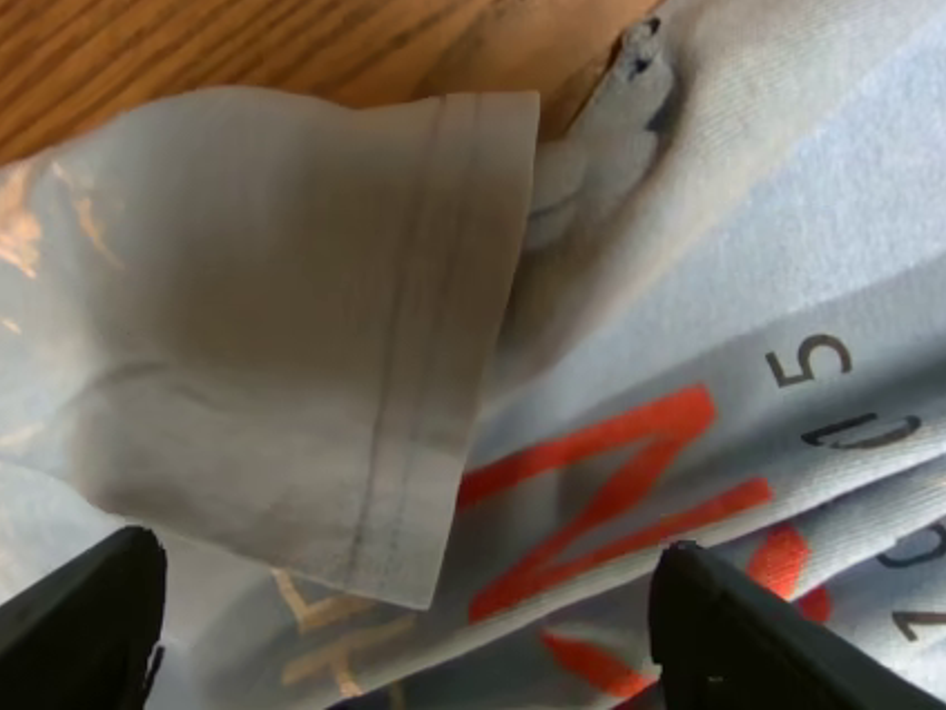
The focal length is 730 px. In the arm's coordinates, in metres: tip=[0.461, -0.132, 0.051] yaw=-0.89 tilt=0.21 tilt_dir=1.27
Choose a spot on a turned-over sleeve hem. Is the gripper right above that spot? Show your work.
Turned-over sleeve hem: pixel (400, 351)
Spot straight below the gripper: (434, 441)
Error right in the image ≈ -0.006 m
Error up in the image ≈ 0.016 m
Image right, in the arm's axes = (cos(yaw), sin(yaw)) = (cos(-0.89), sin(-0.89)) = (0.629, -0.777)
Image up, in the arm's axes = (-sin(yaw), cos(yaw)) = (0.777, 0.629)
Move = error right * image right + error up * image up = -0.006 * (0.629, -0.777) + 0.016 * (0.777, 0.629) = (0.009, 0.015) m
Target = tip + move = (0.461, -0.132) + (0.009, 0.015) = (0.470, -0.117) m
Distance to move = sqrt(0.009^2 + 0.015^2) = 0.017 m
Lined up (within 0.02 m)? 0.017 < 0.02, so yes
